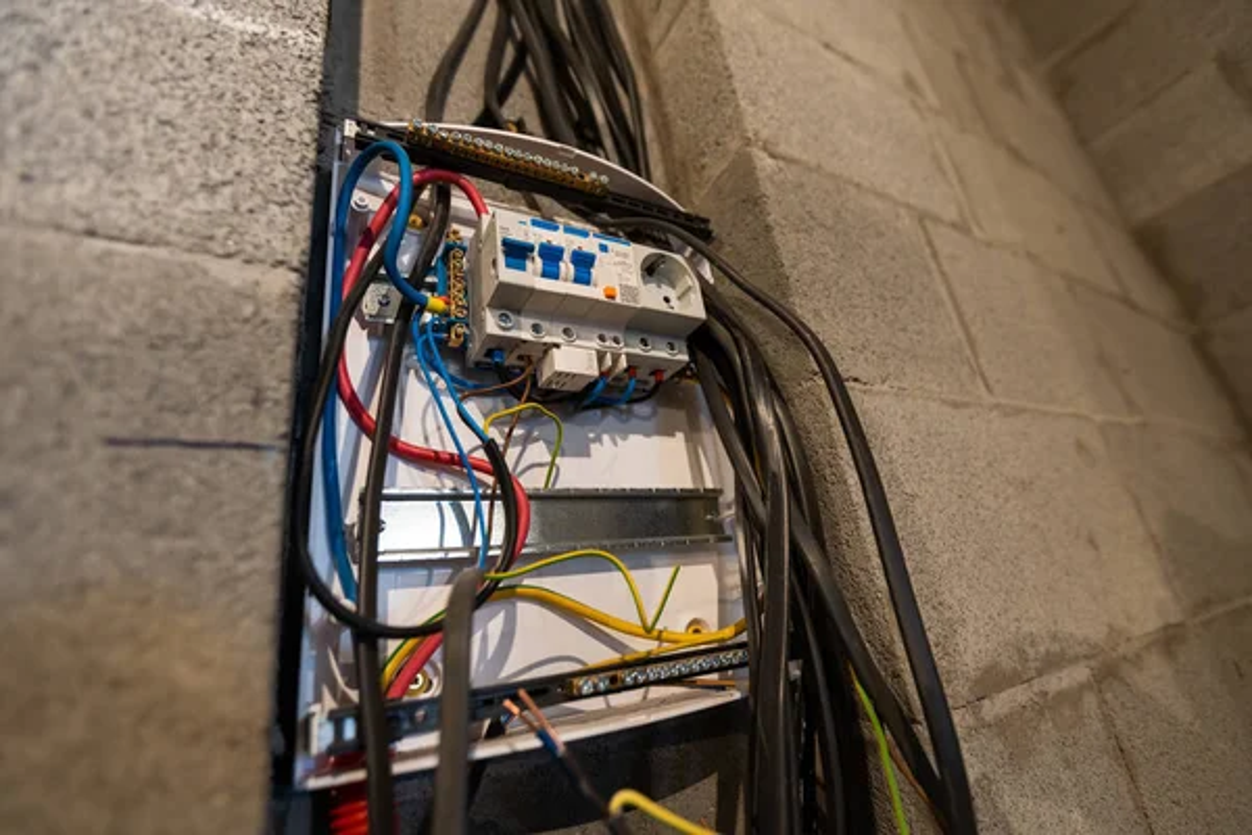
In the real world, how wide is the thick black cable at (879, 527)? I'd estimate 1 centimeter.
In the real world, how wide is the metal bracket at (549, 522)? I'd estimate 4 centimeters.
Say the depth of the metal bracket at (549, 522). That's 43 centimeters.
